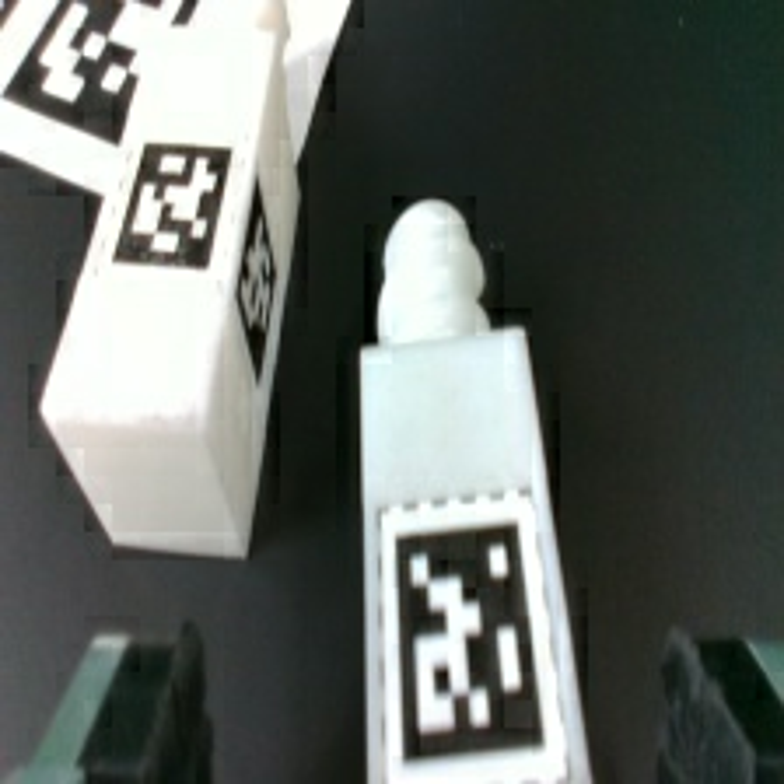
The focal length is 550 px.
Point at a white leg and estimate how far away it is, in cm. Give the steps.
Pixel: (453, 526)
Endpoints: (366, 496), (544, 492)
Size in pixels = sqrt((544 - 366)^2 + (496 - 492)^2) = 178 px
True size: about 2.8 cm
Depth = focal length * true size / size in pixels = 550 * 2.8 / 178 = 8.7 cm
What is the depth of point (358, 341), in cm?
13.9
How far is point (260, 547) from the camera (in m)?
0.121
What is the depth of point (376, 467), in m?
0.089
